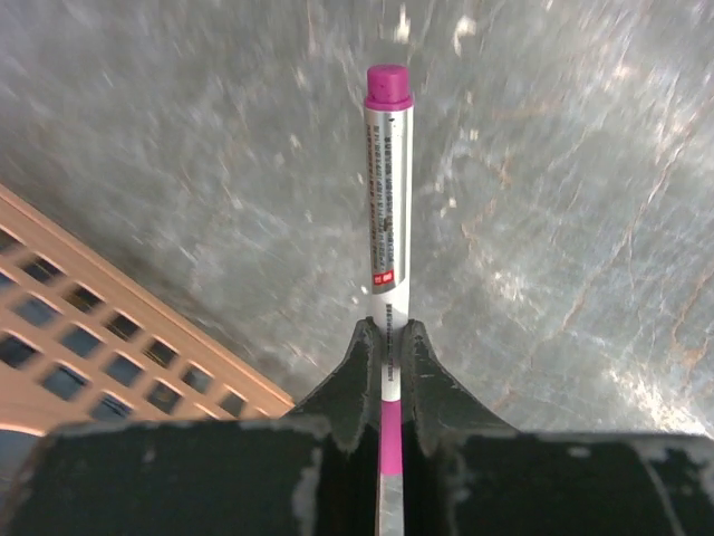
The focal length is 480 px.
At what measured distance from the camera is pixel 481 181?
213 millimetres

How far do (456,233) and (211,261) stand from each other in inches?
4.74

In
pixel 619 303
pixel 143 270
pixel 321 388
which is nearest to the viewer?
pixel 321 388

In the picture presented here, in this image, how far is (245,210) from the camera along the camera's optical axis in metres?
0.23

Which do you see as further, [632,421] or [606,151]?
[632,421]

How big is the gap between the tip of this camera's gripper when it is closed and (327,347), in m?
0.11

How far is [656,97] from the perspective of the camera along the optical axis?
0.621ft

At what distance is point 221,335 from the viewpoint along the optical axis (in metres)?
0.26

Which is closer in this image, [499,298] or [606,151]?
[606,151]

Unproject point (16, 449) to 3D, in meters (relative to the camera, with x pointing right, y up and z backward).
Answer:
(-0.130, -0.069, -0.195)

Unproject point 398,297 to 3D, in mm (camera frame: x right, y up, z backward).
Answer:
(11, -8, -127)

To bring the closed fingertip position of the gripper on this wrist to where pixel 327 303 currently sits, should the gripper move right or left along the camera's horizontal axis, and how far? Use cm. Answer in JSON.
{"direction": "left", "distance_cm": 2.6}

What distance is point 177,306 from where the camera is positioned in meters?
0.26

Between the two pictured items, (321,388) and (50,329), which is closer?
(321,388)

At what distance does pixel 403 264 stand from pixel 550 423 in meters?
0.19

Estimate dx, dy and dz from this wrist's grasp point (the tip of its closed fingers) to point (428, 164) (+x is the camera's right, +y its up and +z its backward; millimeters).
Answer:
(21, 65, -63)

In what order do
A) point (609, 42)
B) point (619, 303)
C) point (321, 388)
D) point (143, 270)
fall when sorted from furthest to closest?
point (143, 270) → point (619, 303) → point (609, 42) → point (321, 388)

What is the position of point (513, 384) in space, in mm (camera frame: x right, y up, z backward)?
(85, -63, -254)

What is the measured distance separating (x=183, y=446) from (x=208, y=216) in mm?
210

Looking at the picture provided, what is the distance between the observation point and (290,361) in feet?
0.86

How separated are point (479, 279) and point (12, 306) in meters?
0.20

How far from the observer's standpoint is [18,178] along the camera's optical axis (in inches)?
9.32

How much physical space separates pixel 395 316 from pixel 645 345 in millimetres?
177

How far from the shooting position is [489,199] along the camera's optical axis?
21.5cm

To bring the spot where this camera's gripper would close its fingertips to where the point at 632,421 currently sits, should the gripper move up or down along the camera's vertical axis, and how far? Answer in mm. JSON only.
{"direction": "down", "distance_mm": 67}

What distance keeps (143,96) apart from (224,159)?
4.1 cm

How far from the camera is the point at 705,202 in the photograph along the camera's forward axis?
0.668 ft
